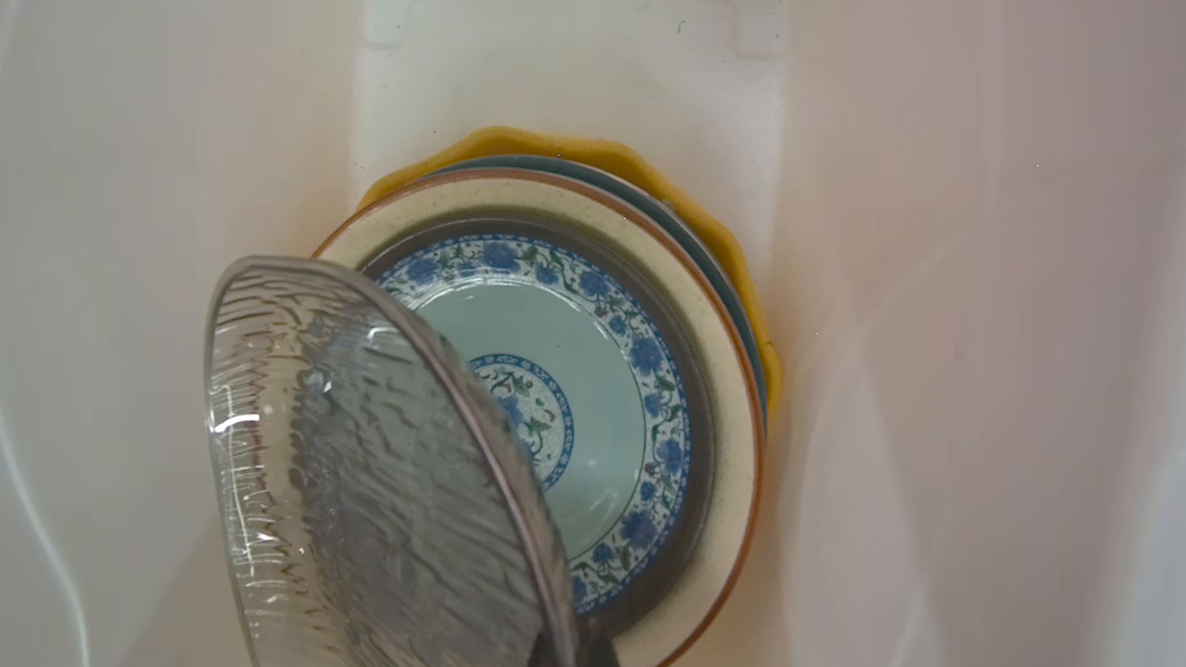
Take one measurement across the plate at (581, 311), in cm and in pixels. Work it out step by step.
Physical size ≈ 15.5 cm
Opposite edges: (444, 174), (737, 572)
Size in the image = sqrt((737 - 444)^2 + (572 - 174)^2) = 494 px
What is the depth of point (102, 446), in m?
0.156
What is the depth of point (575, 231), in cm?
18.1
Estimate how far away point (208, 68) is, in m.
0.177
